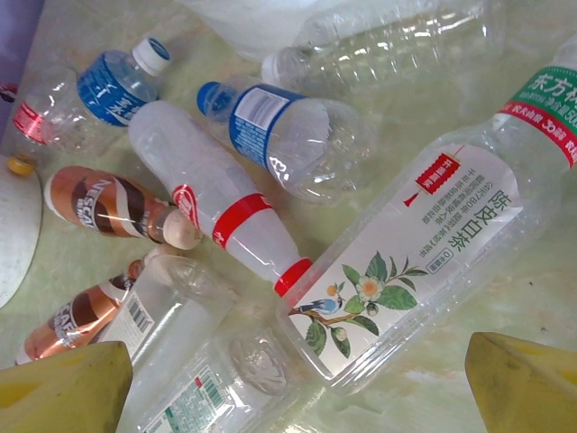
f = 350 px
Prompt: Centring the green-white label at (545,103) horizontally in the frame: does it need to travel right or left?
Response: left

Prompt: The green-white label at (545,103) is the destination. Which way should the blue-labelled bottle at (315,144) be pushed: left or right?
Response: right

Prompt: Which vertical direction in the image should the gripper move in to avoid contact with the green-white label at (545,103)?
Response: down

